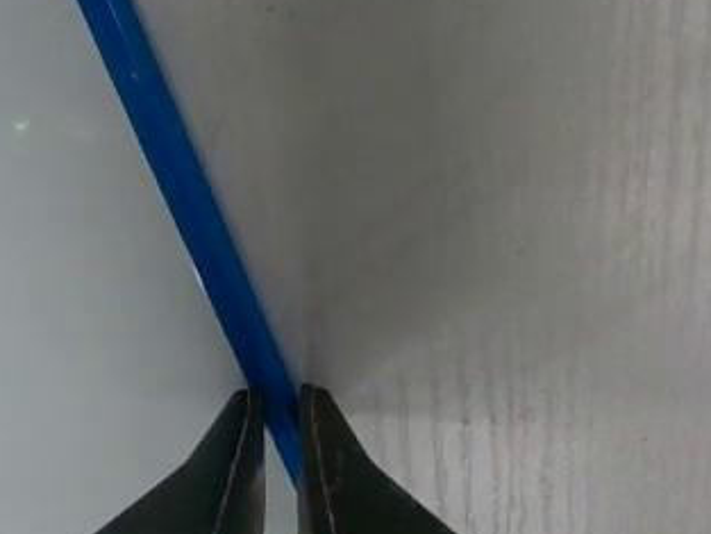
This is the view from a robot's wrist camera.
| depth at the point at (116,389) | 16cm. |
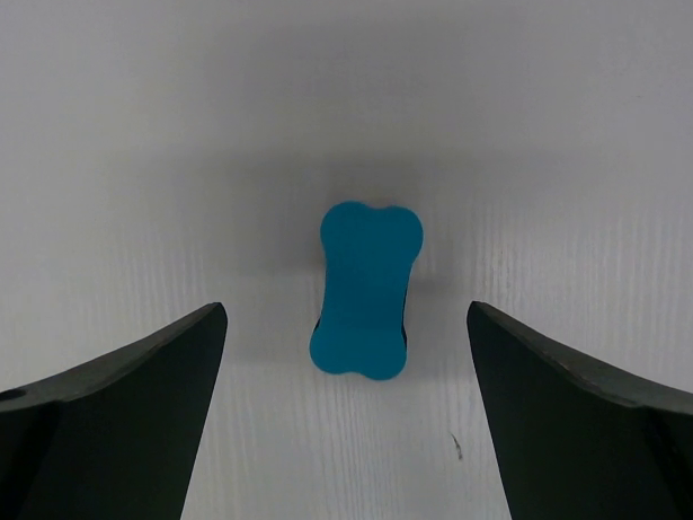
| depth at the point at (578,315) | 19cm. |
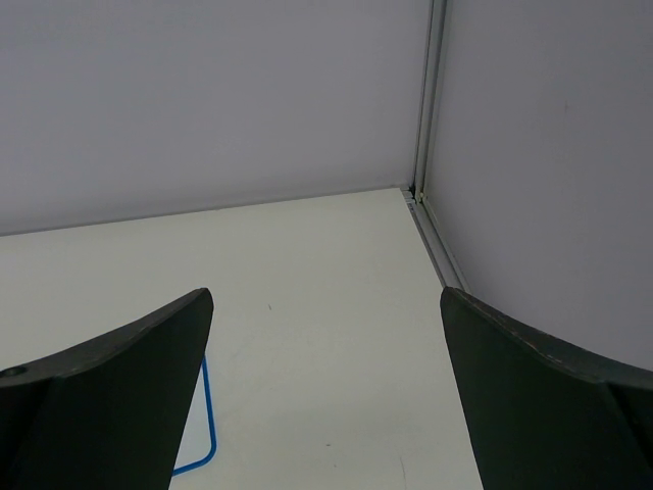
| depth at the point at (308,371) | 57cm. |
